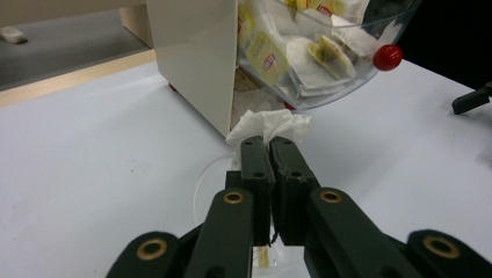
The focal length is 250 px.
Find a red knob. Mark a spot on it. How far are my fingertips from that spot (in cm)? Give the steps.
Where the fingertips would meet: at (267, 155), depth ≈ 11.4 cm
Red knob: at (388, 56), depth ≈ 16.2 cm
Ahead = object depth − fingertip depth = 16.2 − 11.4 = 4.8 cm
Right of the fingertips ≈ 8.3 cm
Down from the fingertips ≈ -6.1 cm
Distance = √(ahead² + right² + down²) = √(4.8² + 8.3² + (-6.1)²) = 11.4 cm
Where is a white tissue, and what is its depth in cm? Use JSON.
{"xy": [267, 124], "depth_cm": 12.7}
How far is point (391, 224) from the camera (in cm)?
23.1
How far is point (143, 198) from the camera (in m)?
0.227
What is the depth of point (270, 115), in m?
0.128
